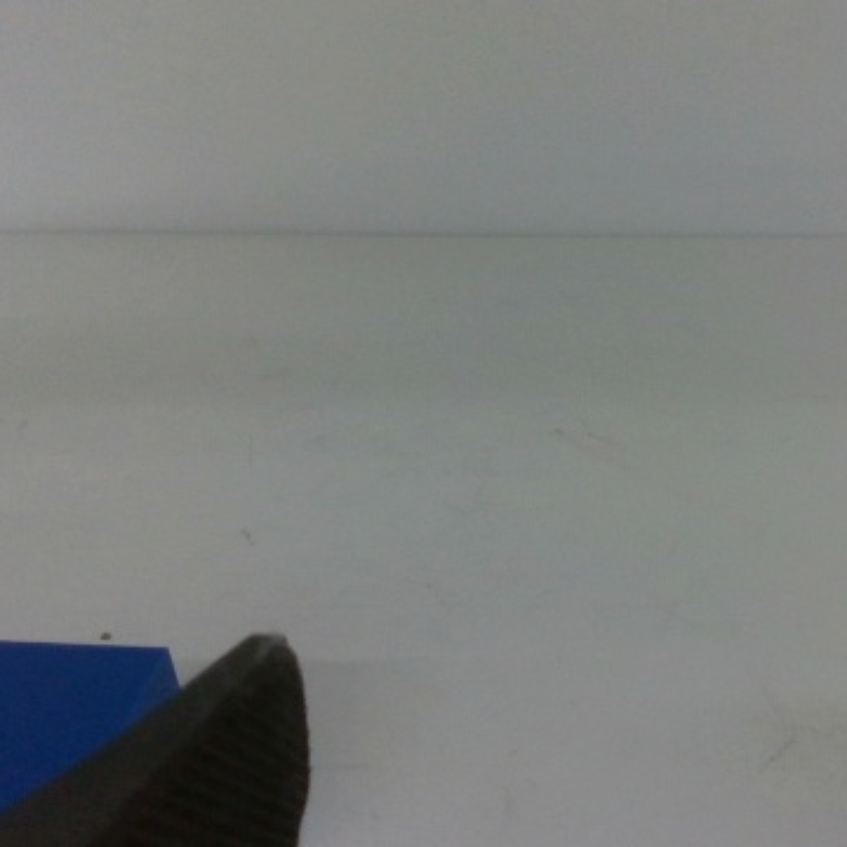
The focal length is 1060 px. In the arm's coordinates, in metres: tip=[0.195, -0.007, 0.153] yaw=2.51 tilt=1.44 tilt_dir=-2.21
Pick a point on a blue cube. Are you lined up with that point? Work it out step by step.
Blue cube: pixel (22, 735)
Where the gripper would land, going straight down: below the image
Offset right in the image ≈ -0.131 m
Offset up in the image ≈ 0.089 m
Image right, in the arm's axes = (cos(yaw), sin(yaw)) = (cos(2.51), sin(2.51)) = (-0.807, 0.590)
Image up, in the arm's axes = (-sin(yaw), cos(yaw)) = (-0.590, -0.807)
Move = offset right × image right + offset up × image up = -0.131 × (-0.807, 0.590) + 0.089 × (-0.590, -0.807) = (0.053, -0.149) m
Target = tip + move = (0.195, -0.007) + (0.053, -0.149) = (0.248, -0.156) m
Distance to move = √(0.053² + (-0.149)²) = 0.158 m
Lined up (within 0.02 m)? 0.158 ≥ 0.02, so no
